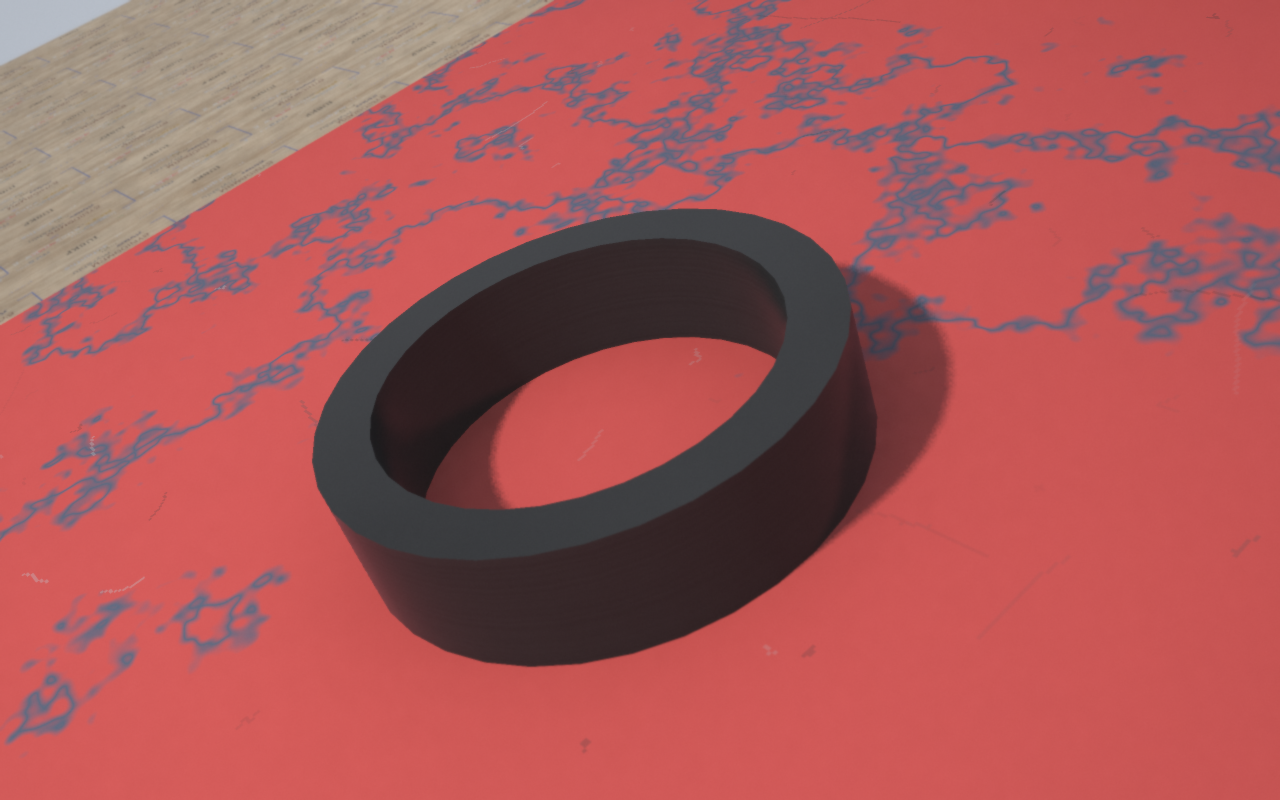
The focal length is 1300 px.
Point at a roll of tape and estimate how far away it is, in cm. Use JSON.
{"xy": [638, 530], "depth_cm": 18.7}
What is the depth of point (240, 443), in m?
0.28
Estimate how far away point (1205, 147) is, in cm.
26.5
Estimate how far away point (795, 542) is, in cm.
20.2
